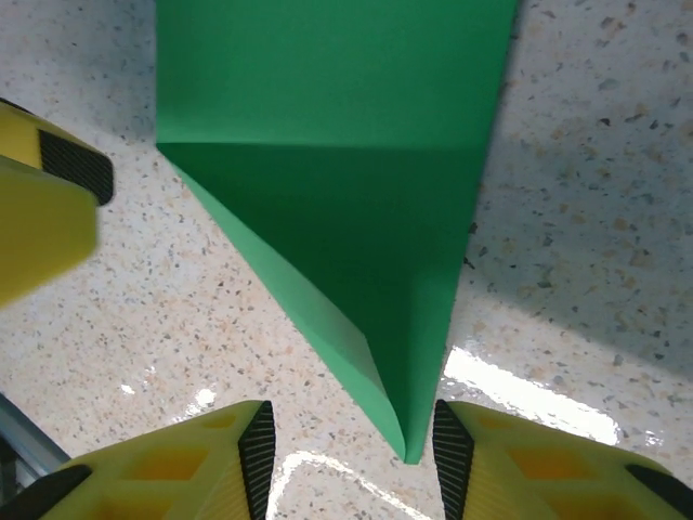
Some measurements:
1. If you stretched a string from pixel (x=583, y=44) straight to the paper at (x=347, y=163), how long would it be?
approximately 2.6 inches
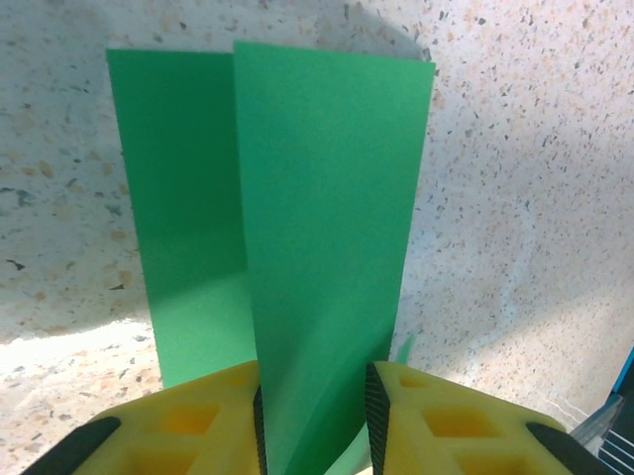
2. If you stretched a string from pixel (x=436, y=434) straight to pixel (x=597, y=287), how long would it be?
approximately 12.9 inches
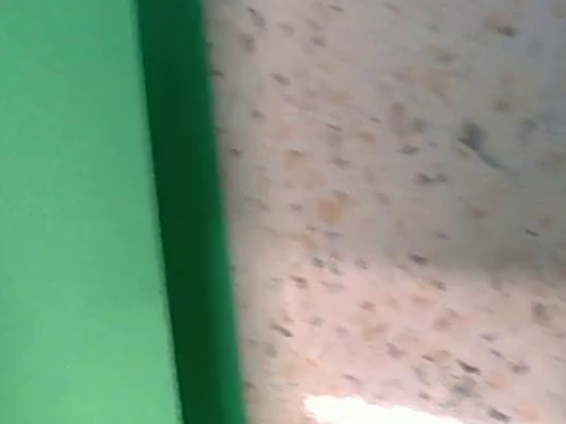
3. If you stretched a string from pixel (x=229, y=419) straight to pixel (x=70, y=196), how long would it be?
approximately 2.0 inches
